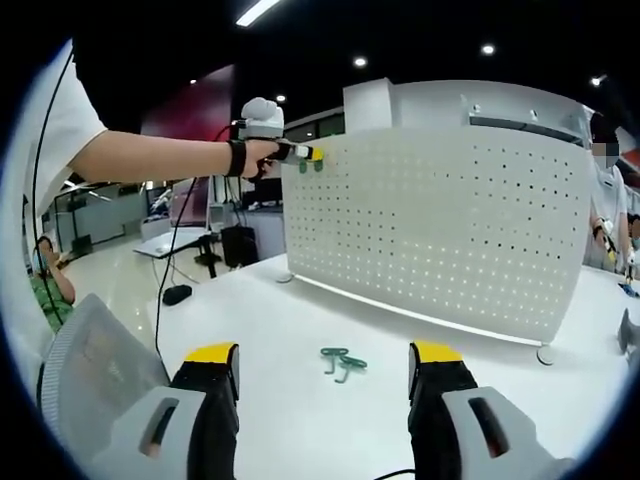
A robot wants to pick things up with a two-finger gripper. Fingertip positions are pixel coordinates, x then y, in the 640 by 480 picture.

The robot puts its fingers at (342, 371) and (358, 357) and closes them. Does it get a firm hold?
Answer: Yes

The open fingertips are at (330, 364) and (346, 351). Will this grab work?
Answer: No

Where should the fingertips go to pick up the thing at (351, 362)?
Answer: [[345, 375], [358, 355]]

